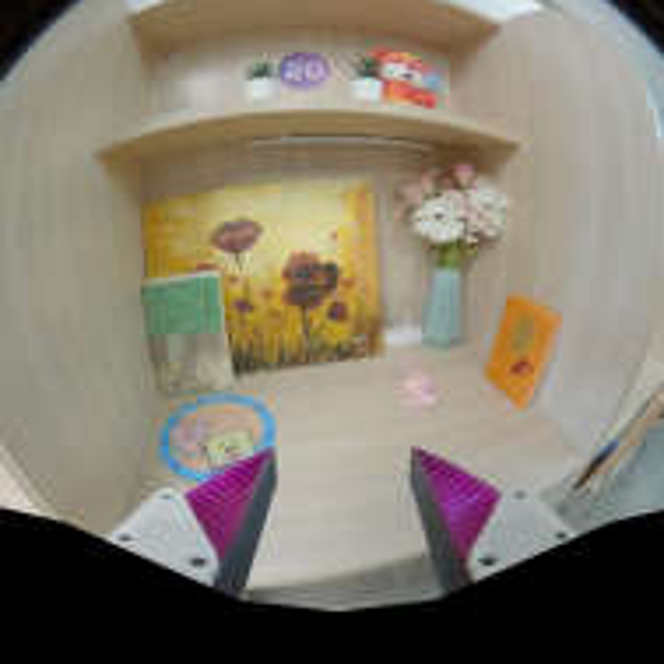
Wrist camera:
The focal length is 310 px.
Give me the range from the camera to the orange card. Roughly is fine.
49 centimetres
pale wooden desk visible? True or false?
true
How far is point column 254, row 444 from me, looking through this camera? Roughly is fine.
47 centimetres
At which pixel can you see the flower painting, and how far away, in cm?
column 268, row 279, 62 centimetres
